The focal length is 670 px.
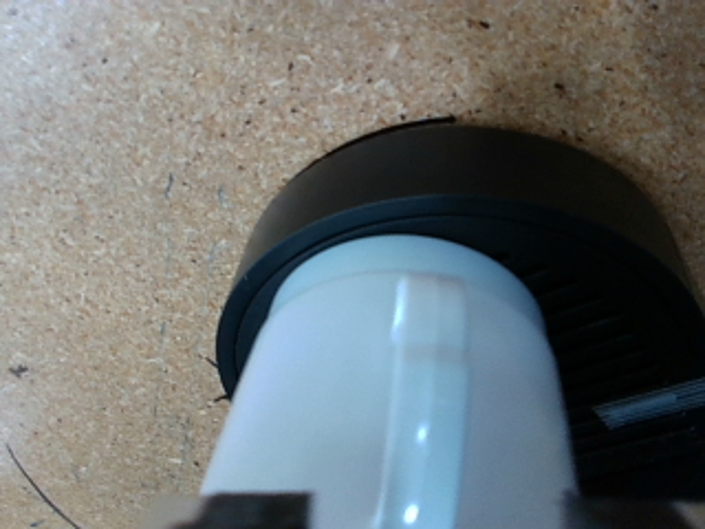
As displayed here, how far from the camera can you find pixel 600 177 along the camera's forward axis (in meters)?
0.145

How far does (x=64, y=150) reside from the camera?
0.170 meters

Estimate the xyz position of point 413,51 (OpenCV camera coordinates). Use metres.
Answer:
(0.010, -0.045, 0.143)

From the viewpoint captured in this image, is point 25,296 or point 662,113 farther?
point 25,296

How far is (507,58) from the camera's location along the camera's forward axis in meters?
0.142

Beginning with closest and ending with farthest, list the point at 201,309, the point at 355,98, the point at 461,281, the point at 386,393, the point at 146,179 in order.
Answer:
the point at 386,393 → the point at 461,281 → the point at 355,98 → the point at 146,179 → the point at 201,309

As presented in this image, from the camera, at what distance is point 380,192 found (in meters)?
0.136

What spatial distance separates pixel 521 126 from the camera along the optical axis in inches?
5.98

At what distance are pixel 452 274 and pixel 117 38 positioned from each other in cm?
9.0

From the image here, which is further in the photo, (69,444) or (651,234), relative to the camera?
(69,444)

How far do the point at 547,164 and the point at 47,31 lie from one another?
0.113 meters

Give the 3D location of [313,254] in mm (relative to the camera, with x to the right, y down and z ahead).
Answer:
(-11, -2, 142)

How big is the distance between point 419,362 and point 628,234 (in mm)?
55

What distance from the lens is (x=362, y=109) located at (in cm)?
15.3

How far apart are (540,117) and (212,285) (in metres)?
0.103

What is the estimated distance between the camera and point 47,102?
0.530 ft

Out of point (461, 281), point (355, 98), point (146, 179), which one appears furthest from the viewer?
point (146, 179)

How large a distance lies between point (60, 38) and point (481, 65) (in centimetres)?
9.3

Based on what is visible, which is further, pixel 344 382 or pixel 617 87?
pixel 617 87

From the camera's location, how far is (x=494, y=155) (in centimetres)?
14.1

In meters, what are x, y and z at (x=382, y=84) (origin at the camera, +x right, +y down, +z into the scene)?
(0.004, -0.039, 0.149)

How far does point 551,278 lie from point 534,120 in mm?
36

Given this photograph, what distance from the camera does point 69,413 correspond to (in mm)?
248
